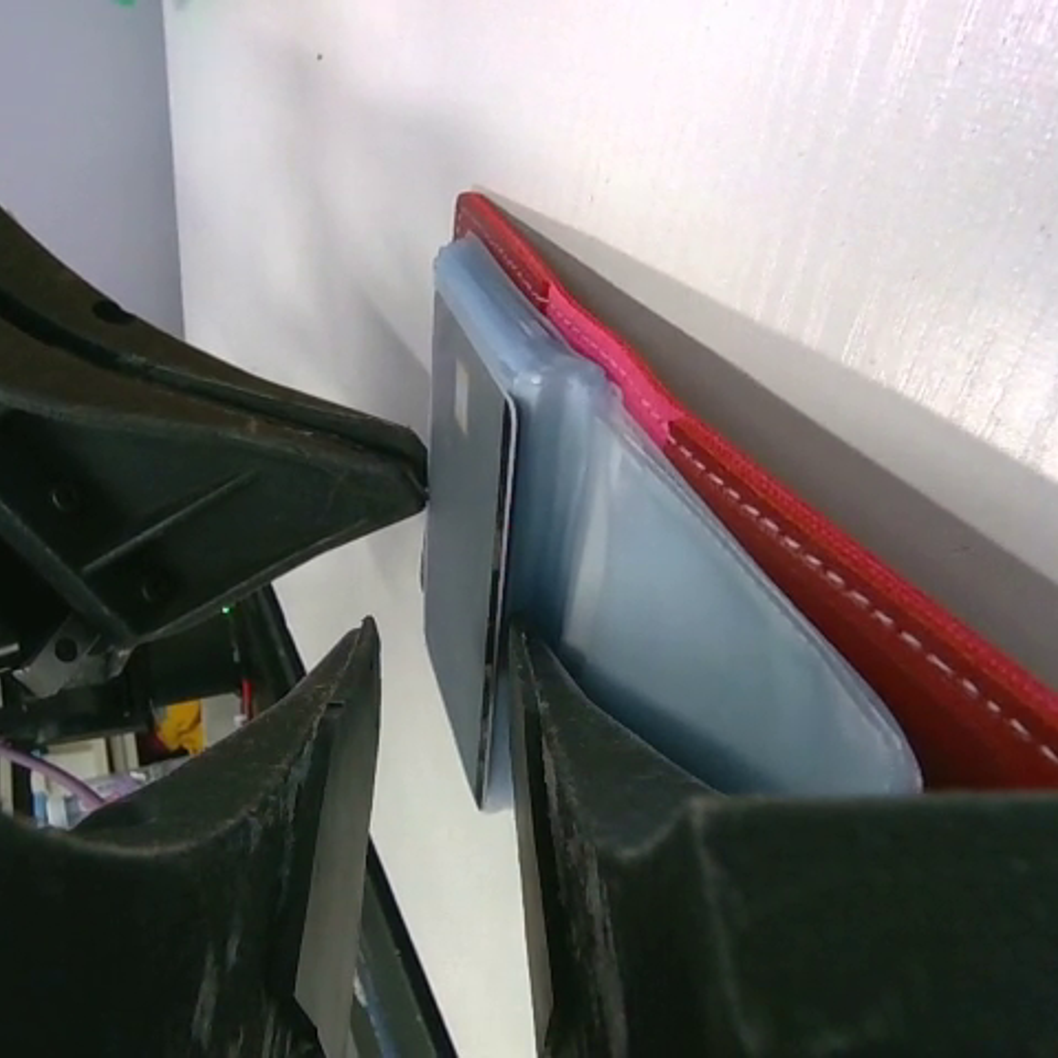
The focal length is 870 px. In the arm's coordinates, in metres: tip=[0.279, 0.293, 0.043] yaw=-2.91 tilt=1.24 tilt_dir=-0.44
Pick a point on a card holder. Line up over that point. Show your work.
Card holder: at (631, 578)
Going straight down, the gripper lands at: (486, 640)
Gap right in the image ≈ 0.031 m
Gap up in the image ≈ 0.018 m
Image right, in the arm's axes = (cos(yaw), sin(yaw)) = (cos(-2.91), sin(-2.91)) = (-0.973, -0.230)
Image up, in the arm's axes = (-sin(yaw), cos(yaw)) = (0.230, -0.973)
Move = gap right * image right + gap up * image up = 0.031 * (-0.973, -0.230) + 0.018 * (0.230, -0.973) = (-0.026, -0.025) m
Target = tip + move = (0.279, 0.293) + (-0.026, -0.025) = (0.253, 0.268) m
Length of the move = sqrt((-0.026)^2 + (-0.025)^2) = 0.036 m
Lined up before the move (within 0.02 m)? 0.036 >= 0.02, so no
